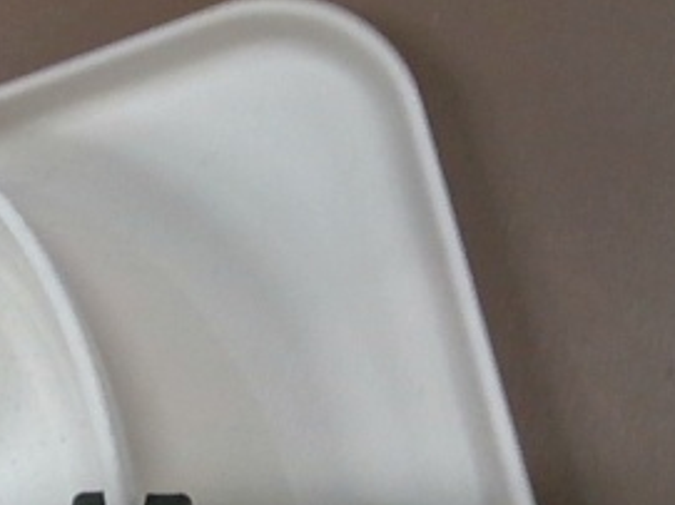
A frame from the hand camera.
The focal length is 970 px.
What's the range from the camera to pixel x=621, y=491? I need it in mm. Roughly 174 millimetres.
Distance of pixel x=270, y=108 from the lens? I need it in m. That's 0.199 metres.
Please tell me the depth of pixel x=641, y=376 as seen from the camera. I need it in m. 0.178 metres, roughly.
